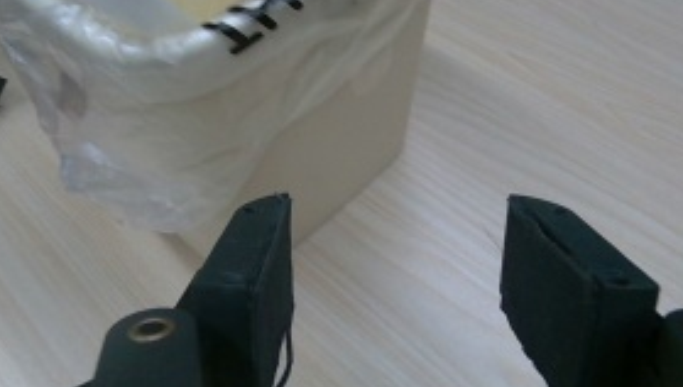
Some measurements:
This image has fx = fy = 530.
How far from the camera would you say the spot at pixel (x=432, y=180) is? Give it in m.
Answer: 0.302
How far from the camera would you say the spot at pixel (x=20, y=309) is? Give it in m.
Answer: 0.260
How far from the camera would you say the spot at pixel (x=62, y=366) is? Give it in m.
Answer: 0.244
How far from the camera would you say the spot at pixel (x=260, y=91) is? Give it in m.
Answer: 0.172
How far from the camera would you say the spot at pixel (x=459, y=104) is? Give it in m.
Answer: 0.337
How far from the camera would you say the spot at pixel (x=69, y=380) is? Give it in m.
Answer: 0.240
